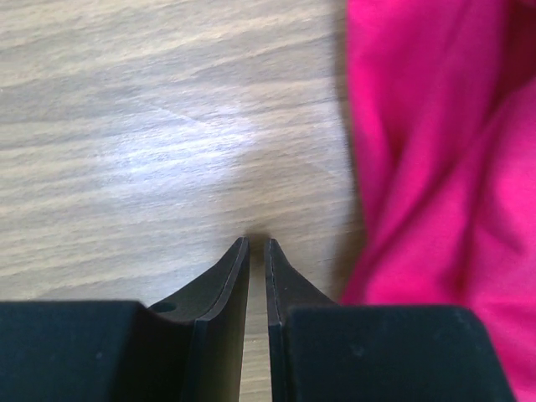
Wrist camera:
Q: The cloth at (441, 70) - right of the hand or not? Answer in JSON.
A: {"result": true}
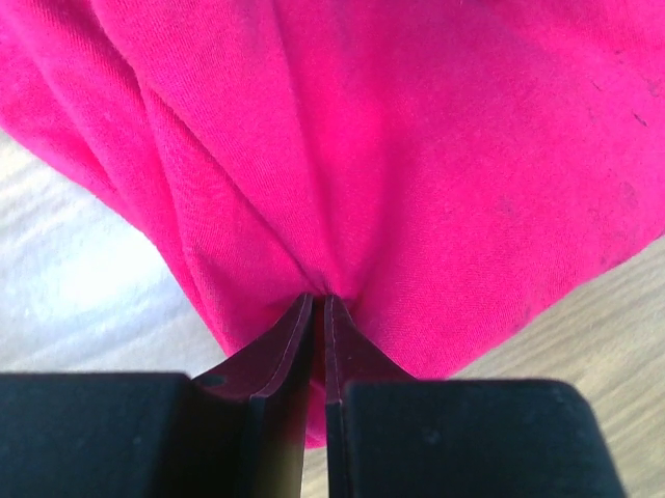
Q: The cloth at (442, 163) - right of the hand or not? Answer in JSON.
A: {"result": true}
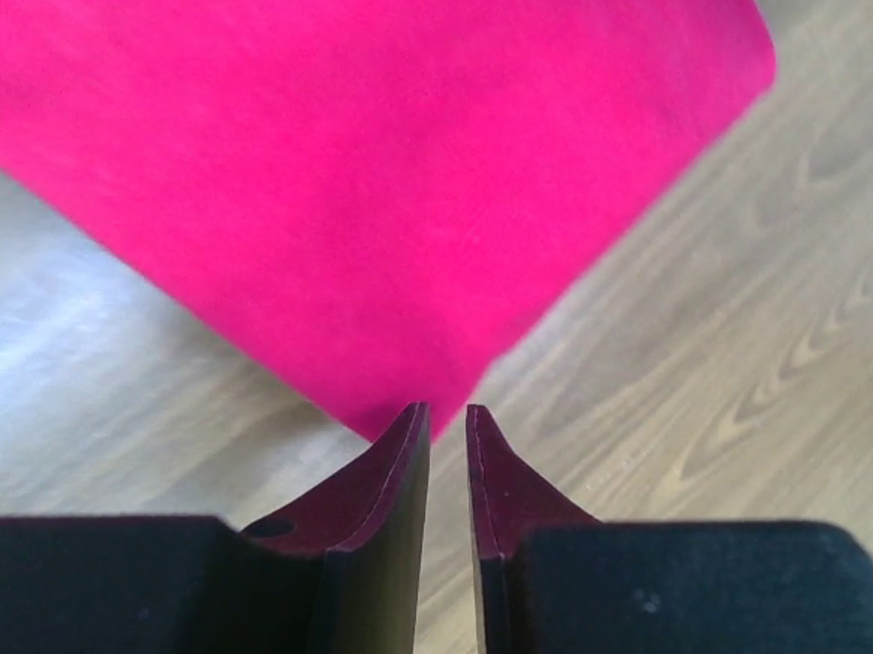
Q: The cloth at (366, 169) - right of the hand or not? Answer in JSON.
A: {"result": false}
